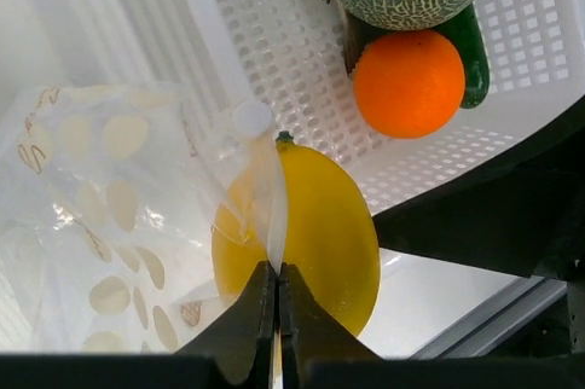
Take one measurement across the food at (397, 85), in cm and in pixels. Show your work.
Real size ≈ 7.5 cm
Endpoints: (354, 89), (465, 80)
Size in pixels = √((465 − 354)² + (89 − 80)²) = 111 px
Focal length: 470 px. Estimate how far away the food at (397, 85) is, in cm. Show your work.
Depth = focal length × real size / size in pixels = 470 × 7.5 / 111 = 31.8 cm
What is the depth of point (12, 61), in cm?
27.7
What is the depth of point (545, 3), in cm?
33.2
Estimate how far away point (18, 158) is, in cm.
28.1
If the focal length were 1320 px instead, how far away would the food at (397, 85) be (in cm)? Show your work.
Depth = focal length × real size / size in pixels = 1320 × 7.5 / 111 = 89.2 cm
